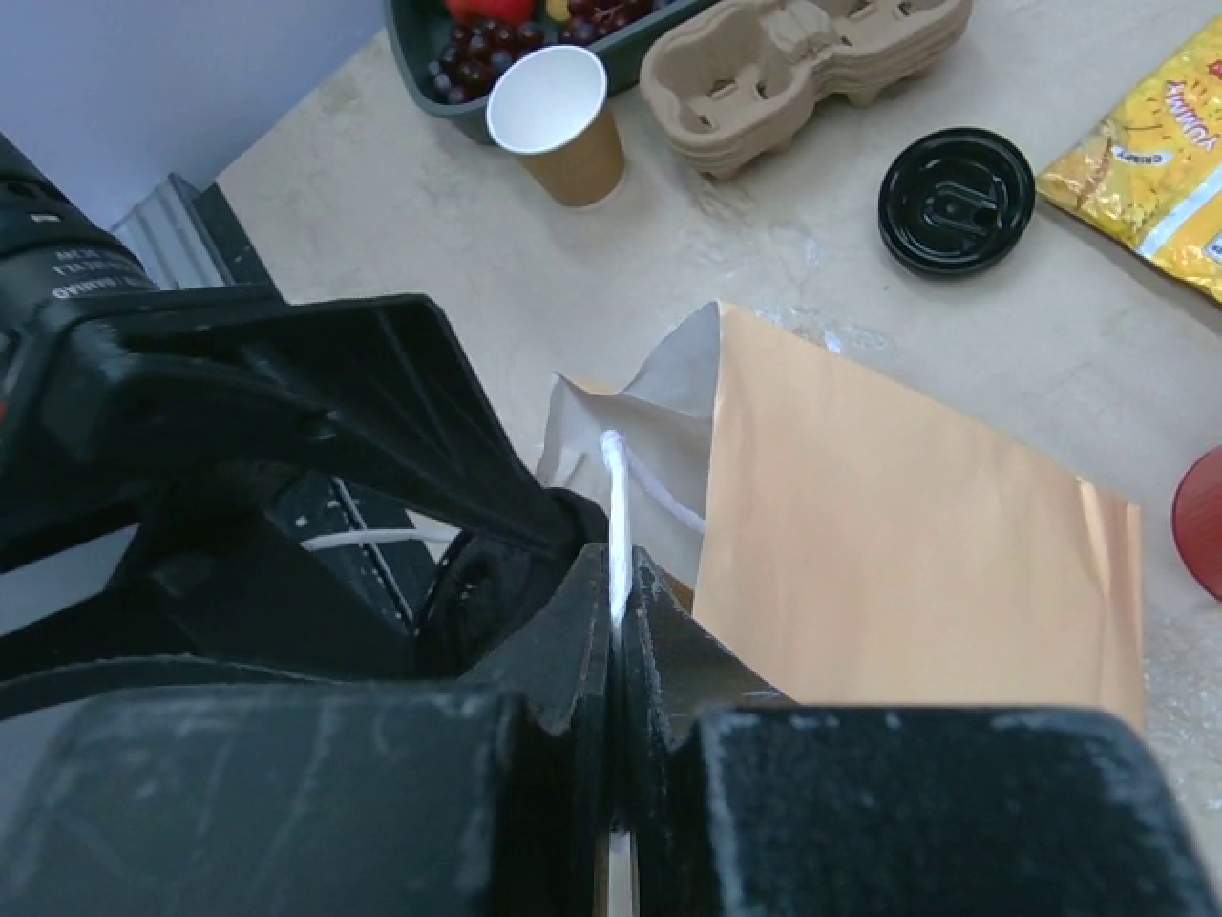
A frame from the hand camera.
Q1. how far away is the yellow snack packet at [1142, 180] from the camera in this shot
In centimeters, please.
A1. 43.7 centimeters.

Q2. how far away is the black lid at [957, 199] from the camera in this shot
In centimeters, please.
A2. 47.2 centimeters.

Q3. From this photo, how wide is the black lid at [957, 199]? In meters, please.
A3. 0.089 meters

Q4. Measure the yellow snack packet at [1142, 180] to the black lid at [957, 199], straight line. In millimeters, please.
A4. About 101 millimeters.

